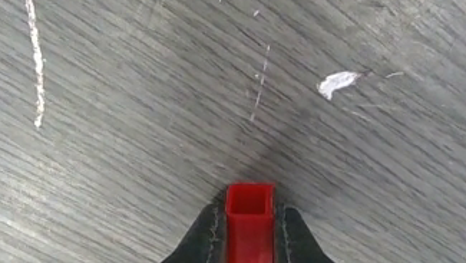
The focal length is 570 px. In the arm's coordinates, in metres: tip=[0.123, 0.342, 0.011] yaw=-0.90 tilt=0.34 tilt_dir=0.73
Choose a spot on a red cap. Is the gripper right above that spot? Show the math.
Red cap: at (250, 200)
Spot straight below the gripper: (247, 213)
Offset right in the picture ≈ 0.000 m
Offset up in the picture ≈ 0.009 m
Picture right, in the arm's axes = (cos(yaw), sin(yaw)) = (cos(-0.90), sin(-0.90)) = (0.622, -0.783)
Picture up, in the arm's axes = (-sin(yaw), cos(yaw)) = (0.783, 0.622)
Move = offset right * picture right + offset up * picture up = 0.000 * (0.622, -0.783) + 0.009 * (0.783, 0.622) = (0.007, 0.006) m
New position = tip + move = (0.123, 0.342) + (0.007, 0.006) = (0.130, 0.348) m
Distance to move = sqrt(0.007^2 + 0.006^2) = 0.009 m
Lined up (within 0.02 m)? 0.009 < 0.02, so yes
